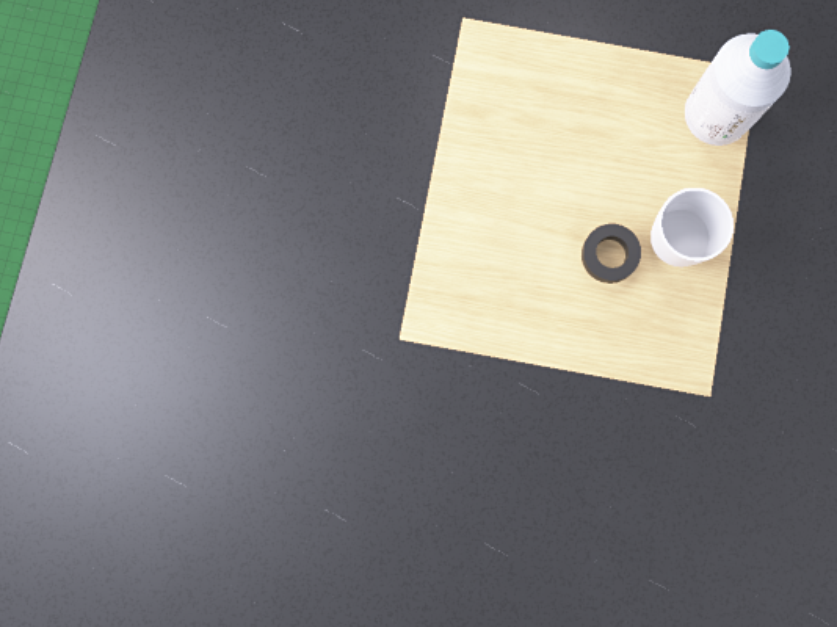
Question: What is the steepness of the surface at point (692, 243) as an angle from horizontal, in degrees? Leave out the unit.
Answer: 0

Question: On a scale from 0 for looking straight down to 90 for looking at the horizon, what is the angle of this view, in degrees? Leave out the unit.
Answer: 8

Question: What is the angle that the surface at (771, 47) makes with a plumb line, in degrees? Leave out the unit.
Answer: 90

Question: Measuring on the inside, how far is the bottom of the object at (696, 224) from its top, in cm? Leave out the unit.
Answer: 5.9

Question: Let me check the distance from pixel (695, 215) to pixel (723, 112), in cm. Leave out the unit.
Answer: 11.3

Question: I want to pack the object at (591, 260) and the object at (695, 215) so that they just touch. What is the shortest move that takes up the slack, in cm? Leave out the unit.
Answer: 1.4

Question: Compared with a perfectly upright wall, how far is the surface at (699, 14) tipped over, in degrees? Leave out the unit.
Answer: 90

